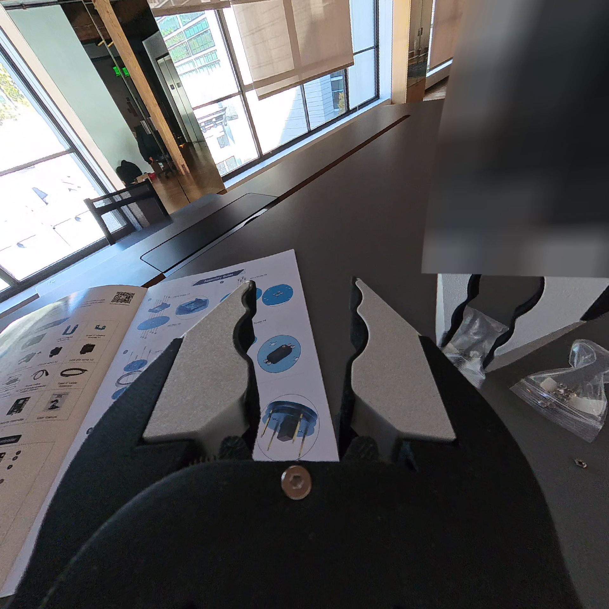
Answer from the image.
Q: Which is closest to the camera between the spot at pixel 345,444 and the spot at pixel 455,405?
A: the spot at pixel 455,405
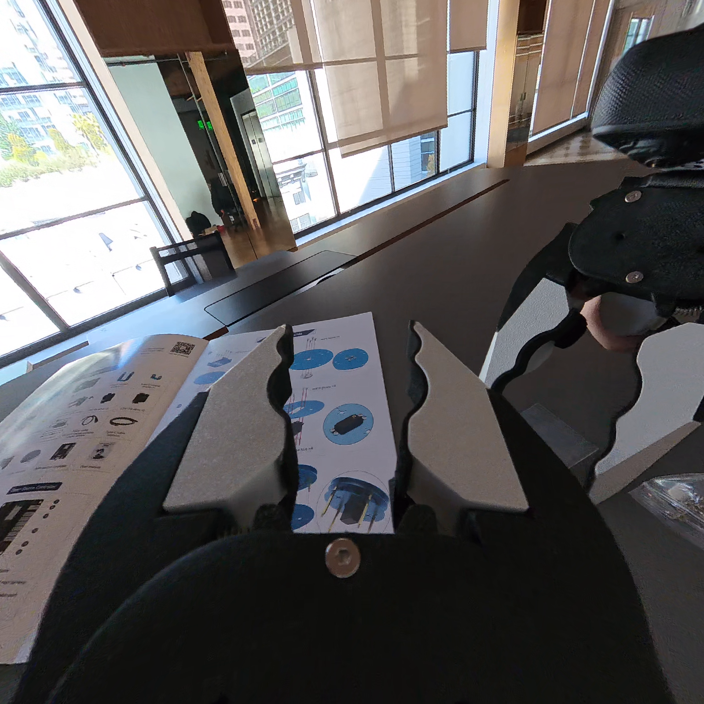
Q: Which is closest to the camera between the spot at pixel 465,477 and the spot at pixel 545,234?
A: the spot at pixel 465,477
